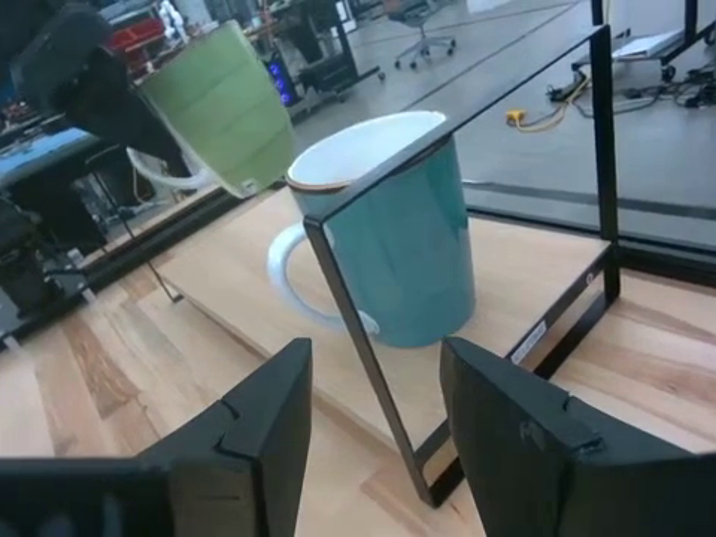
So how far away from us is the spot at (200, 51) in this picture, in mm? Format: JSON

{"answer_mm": 305}

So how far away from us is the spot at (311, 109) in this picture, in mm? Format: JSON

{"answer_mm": 4652}

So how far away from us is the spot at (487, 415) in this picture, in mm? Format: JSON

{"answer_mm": 82}

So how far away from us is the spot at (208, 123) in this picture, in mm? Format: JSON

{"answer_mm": 321}

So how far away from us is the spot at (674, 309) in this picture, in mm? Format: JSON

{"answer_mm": 324}

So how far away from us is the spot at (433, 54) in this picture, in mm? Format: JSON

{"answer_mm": 4962}

